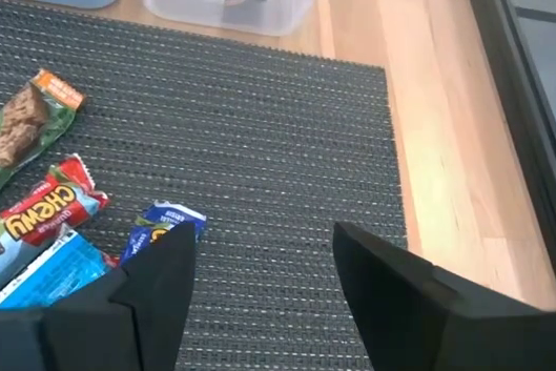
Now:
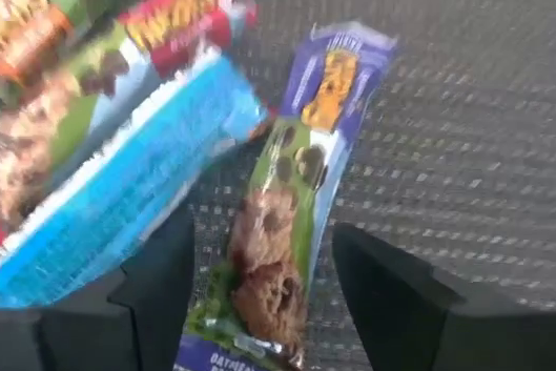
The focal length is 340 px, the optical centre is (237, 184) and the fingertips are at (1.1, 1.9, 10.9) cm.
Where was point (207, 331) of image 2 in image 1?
out of view
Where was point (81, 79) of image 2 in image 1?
out of view
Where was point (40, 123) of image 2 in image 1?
out of view
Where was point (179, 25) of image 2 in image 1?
[45, 217]
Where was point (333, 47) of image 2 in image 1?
[165, 218]
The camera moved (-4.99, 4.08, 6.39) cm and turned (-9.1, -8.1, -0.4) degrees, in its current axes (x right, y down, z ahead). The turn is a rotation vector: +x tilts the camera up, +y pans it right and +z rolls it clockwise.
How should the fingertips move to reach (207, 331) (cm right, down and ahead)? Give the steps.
Same point in image 1: out of view, so can't triangulate
Depth by eye ≈ 10.5 cm
Right of the camera = (x − centre x) × depth ÷ focal length = (207 − 237) × 10.5 ÷ 340 = -0.9 cm
Down from the camera = (y − centre y) × depth ÷ focal length = (331 − 184) × 10.5 ÷ 340 = 4.5 cm
From the fingertips = (right, down, depth) − fingertips = (-0.9, 4.5, 10.5) − (1.1, 1.9, 10.9) = (-2.0, 2.6, -0.4) cm
Between the fingers? no
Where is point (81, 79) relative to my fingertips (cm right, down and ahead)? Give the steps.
Same point in image 1: out of view, so can't triangulate
Depth by eye ≈ 10.4 cm
Right of the camera = (x − centre x) × depth ÷ focal length = (81 − 237) × 10.4 ÷ 340 = -4.8 cm
Down from the camera = (y − centre y) × depth ÷ focal length = (79 − 184) × 10.4 ÷ 340 = -3.2 cm
From the fingertips = (right, down, depth) − fingertips = (-4.8, -3.2, 10.4) − (1.1, 1.9, 10.9) = (-5.9, -5.1, -0.5) cm
Between the fingers? no
